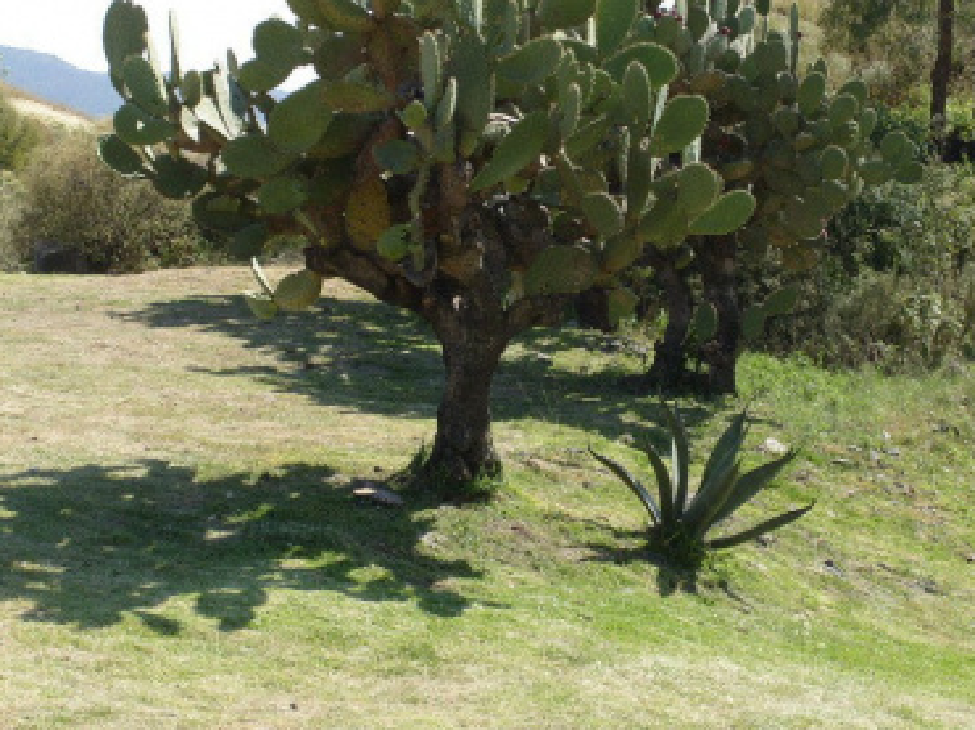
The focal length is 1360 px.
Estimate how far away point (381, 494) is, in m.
6.512
